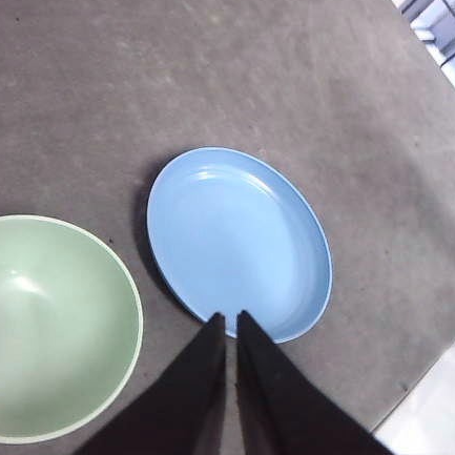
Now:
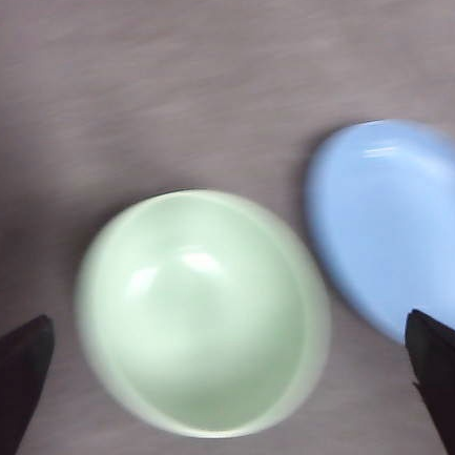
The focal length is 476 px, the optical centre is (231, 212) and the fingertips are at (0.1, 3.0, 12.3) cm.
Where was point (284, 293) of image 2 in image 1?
[115, 308]
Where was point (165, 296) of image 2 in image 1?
out of view
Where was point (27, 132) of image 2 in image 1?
out of view
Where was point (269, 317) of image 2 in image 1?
[100, 331]
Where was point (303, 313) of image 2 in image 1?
[133, 321]
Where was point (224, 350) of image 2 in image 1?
[52, 367]
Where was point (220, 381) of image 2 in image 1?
[48, 395]
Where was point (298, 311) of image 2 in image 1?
[129, 320]
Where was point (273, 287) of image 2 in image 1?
[104, 302]
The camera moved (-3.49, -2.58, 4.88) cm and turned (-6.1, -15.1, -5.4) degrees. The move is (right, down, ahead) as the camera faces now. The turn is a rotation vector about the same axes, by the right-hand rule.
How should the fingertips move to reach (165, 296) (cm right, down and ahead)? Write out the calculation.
Match in image 1: out of view, so can't triangulate
Depth ~ 30.1 cm
Right of the camera = (x - centre x) * depth / focal length = (165 - 231) * 30.1 / 476 = -4.2 cm
Down from the camera = (y - centre y) * depth / focal length = (296 - 212) * 30.1 / 476 = 5.3 cm
From the fingertips = (right, down, depth) - fingertips = (-4.2, 5.3, 30.1) - (0.1, 3.0, 12.3) = (-4.3, 2.3, 17.8) cm
Between the fingers? no
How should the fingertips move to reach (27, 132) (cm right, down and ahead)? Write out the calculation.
Match in image 1: out of view, so can't triangulate
Depth ~ 32.2 cm
Right of the camera = (x - centre x) * depth / focal length = (27 - 231) * 32.2 / 476 = -13.8 cm
Down from the camera = (y - centre y) * depth / focal length = (132 - 212) * 32.2 / 476 = -5.4 cm
From the fingertips = (right, down, depth) - fingertips = (-13.8, -5.4, 32.2) - (0.1, 3.0, 12.3) = (-13.9, -8.4, 19.9) cm
Between the fingers? no
